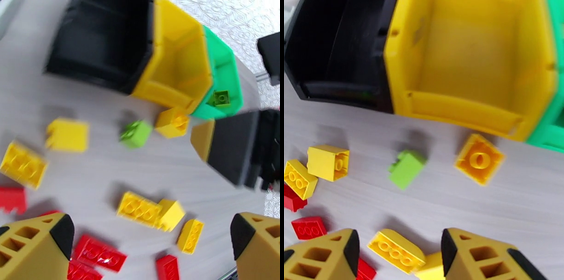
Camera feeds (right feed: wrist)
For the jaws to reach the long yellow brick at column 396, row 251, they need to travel 1 centimetre to the left, 11 centimetres down and 6 centimetres forward.
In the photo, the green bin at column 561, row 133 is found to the right of the gripper.
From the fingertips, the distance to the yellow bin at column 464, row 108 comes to 10 centimetres.
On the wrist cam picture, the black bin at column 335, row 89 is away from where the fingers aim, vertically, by 5 centimetres up.
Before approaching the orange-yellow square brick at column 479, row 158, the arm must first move 6 centimetres to the right and 0 centimetres up.
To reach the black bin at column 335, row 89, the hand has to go left.
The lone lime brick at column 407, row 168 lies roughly 9 centimetres from the fingertips.
